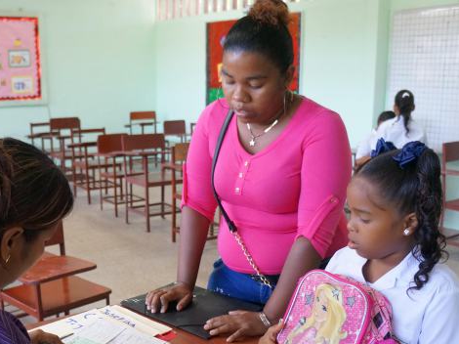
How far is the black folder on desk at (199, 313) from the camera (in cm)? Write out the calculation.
Edge pixels: (121, 302), (260, 307)
Real size ~ 35.9 cm
Apparent size = sqrt((260 - 121)**2 + (307 - 302)**2) = 139 px
Focal length ~ 560 px
Distance = focal length * real size / apparent size = 560 * 35.9 / 139 = 144.6 cm
